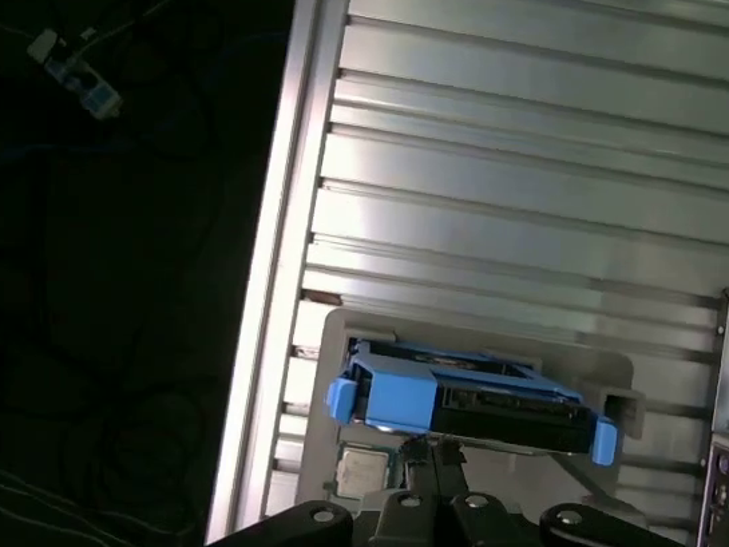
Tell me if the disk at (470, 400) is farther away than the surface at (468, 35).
no
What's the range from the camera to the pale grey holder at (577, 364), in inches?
14.3in
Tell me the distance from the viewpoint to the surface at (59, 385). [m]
1.201m
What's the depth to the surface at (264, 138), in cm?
121.0cm
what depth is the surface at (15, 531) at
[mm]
1209mm
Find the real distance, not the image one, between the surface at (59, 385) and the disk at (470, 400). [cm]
123.7cm
